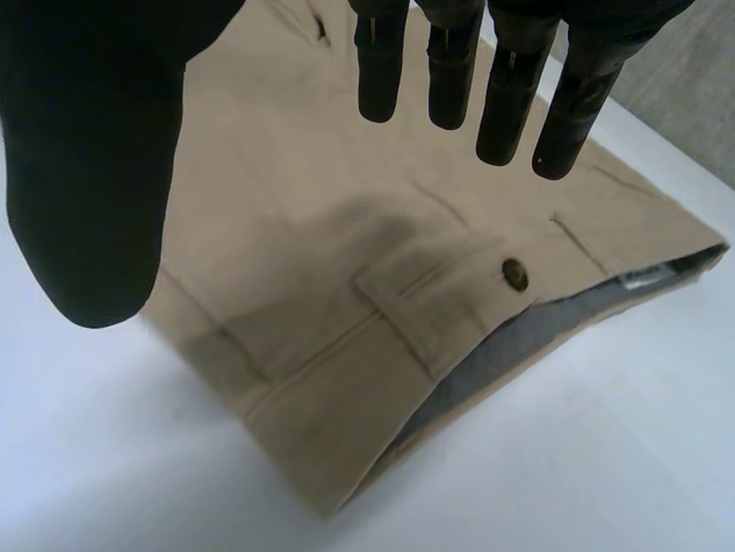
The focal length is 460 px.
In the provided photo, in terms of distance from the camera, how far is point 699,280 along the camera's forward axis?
34.9 cm

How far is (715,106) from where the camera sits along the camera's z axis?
0.60 metres

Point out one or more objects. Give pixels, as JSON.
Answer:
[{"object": "dark button", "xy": [516, 273]}, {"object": "shorts", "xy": [380, 300]}]

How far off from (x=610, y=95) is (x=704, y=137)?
14.3 cm

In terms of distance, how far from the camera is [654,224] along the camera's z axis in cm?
34.5

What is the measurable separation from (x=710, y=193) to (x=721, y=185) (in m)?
0.07

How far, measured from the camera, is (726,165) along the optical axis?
23.69 inches

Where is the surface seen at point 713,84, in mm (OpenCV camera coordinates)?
(451, -250, 593)

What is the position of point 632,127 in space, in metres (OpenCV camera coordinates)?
(0.361, -0.203, 0.619)

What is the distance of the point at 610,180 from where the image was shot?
0.39 metres

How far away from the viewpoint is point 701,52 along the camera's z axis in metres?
0.59

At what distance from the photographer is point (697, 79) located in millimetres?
604

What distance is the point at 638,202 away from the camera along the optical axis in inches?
14.46
